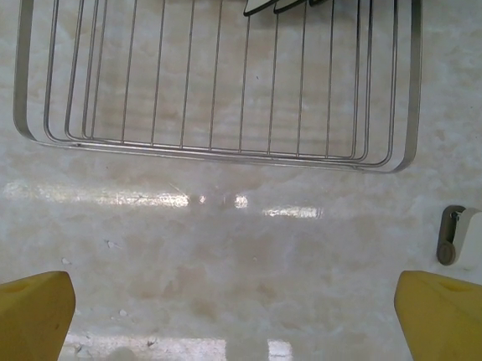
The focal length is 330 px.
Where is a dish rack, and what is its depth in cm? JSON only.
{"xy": [144, 61], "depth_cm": 36.4}
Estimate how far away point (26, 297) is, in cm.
7.4
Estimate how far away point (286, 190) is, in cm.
36.0
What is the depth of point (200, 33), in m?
0.37
